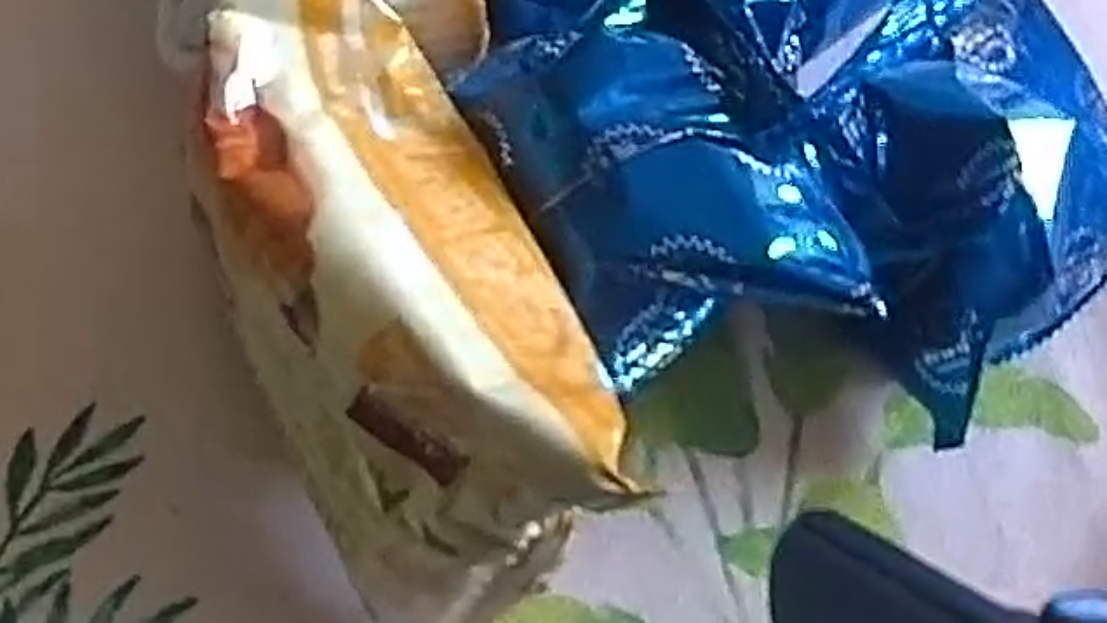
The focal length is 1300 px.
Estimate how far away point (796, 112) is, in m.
0.230
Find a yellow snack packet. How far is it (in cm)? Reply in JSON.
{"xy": [416, 345], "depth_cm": 19.2}
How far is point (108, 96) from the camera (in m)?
0.300
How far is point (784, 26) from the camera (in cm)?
25.1
